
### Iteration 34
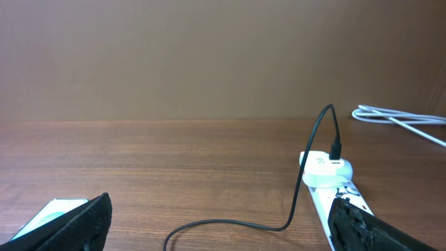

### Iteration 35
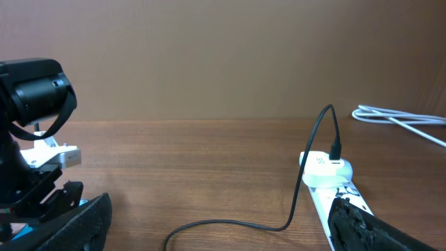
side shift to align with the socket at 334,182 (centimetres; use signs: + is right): 16.3
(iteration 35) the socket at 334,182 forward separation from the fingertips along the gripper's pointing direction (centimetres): 19.2
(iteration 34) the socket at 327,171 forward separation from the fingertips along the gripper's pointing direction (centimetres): 19.8
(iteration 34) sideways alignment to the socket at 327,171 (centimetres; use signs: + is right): 15.4
